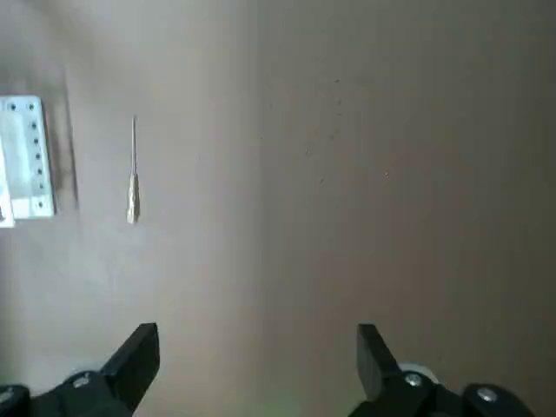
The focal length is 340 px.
The distance between the lens and the spot at pixel <426, 135> is 58cm.
Looking through the camera, the spot at pixel <227, 146> is about 60cm away.
The camera sees the spot at pixel <363, 265> at a depth of 62cm.
From the look of it, the spot at pixel <318, 161> is 59cm from the camera.
The spot at pixel <318, 161> lies at a distance from the spot at pixel <532, 380> of about 57cm.
The 3D distance between the spot at pixel <426, 135> and the spot at pixel <314, 254> comes to 28cm.
The spot at pixel <36, 385> lies at roughly 70cm from the camera.
